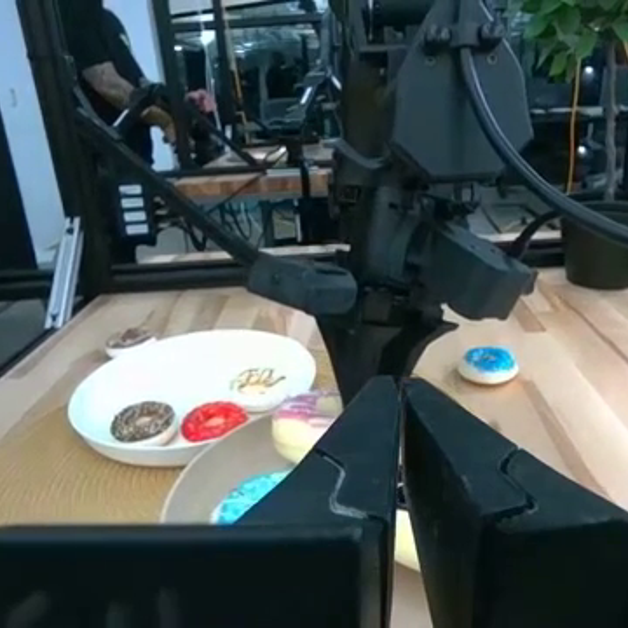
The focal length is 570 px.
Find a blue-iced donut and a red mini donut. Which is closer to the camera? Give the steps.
Blue-iced donut: pixel (489, 367), depth ~ 47.7 cm
Red mini donut: pixel (213, 417), depth ~ 41.0 cm
Compare the depths: 41.0 < 47.7
Closer: red mini donut
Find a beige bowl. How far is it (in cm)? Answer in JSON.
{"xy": [241, 456], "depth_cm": 36.1}
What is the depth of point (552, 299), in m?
0.648
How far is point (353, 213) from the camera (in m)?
0.318
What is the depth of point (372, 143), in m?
0.304
